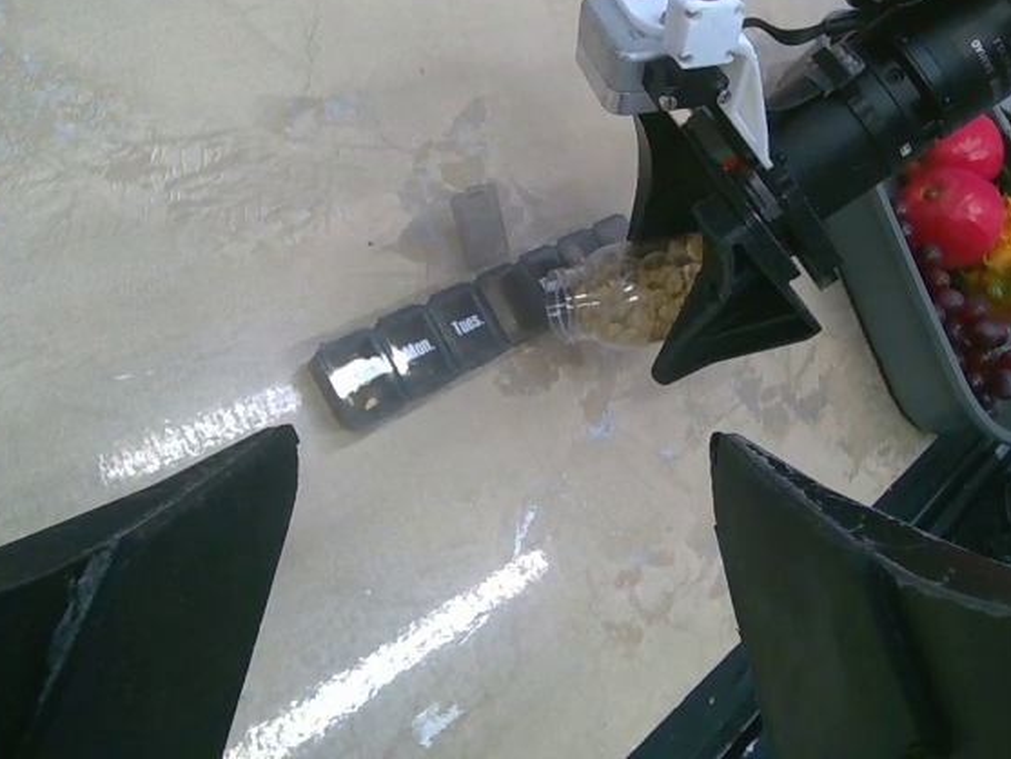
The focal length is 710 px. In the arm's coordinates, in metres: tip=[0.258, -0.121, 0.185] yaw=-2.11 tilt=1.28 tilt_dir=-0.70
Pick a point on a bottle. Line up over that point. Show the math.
Bottle: pixel (628, 293)
Going straight down, the gripper lands at: (312, 531)
Gap right in the picture: about 0.115 m
Gap up in the picture: about 0.105 m
Picture right, in the arm's axes = (cos(yaw), sin(yaw)) = (cos(-2.11), sin(-2.11)) = (-0.513, -0.858)
Picture up, in the arm's axes = (-sin(yaw), cos(yaw)) = (0.858, -0.513)
Move = gap right * picture right + gap up * picture up = 0.115 * (-0.513, -0.858) + 0.105 * (0.858, -0.513) = (0.031, -0.153) m
New position = tip + move = (0.258, -0.121) + (0.031, -0.153) = (0.289, -0.274) m
Distance to move = sqrt(0.031^2 + (-0.153)^2) = 0.156 m
Lined up already (within 0.02 m)? 0.156 >= 0.02, so no
